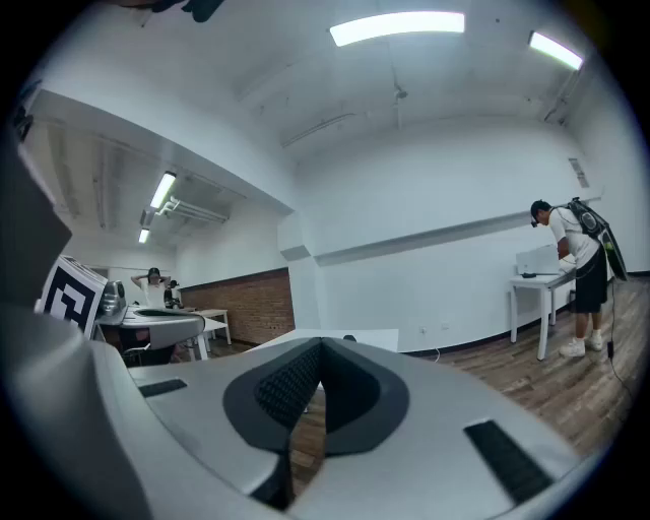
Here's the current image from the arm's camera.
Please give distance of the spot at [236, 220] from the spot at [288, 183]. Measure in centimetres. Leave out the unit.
141.7

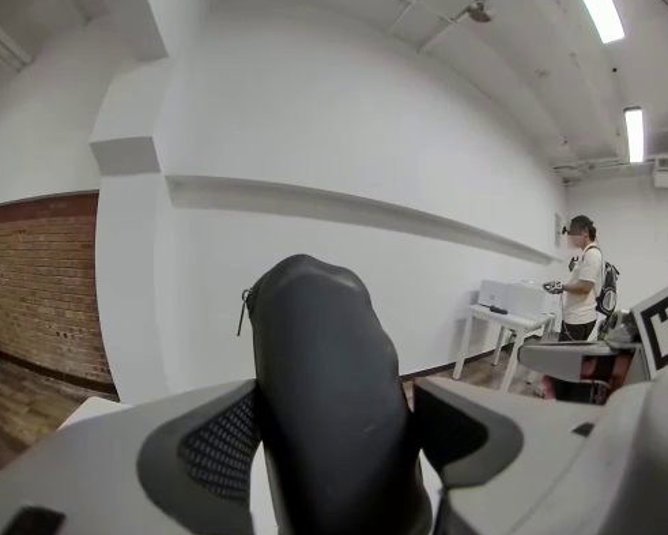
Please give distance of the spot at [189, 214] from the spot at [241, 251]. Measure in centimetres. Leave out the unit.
34.1

